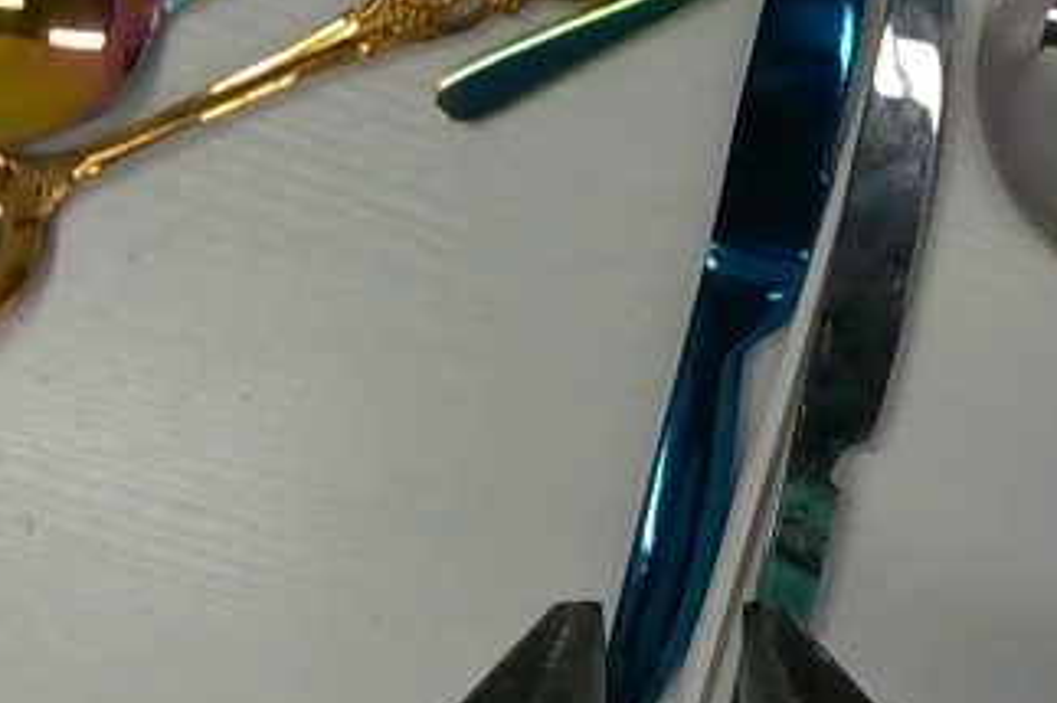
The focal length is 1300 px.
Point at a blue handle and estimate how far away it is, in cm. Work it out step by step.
Pixel: (737, 312)
Edges: (647, 496), (725, 519)
Size in the image = √((725 − 647)² + (519 − 496)²) = 81 px
Real size ≈ 1.7 cm
Distance = focal length × real size ÷ size in the image = 1300 × 1.7 ÷ 81 = 27.3 cm
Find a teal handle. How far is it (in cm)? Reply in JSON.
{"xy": [790, 580], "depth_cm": 27.3}
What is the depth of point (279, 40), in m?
0.25
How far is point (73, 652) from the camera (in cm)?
29.6
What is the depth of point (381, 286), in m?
0.27
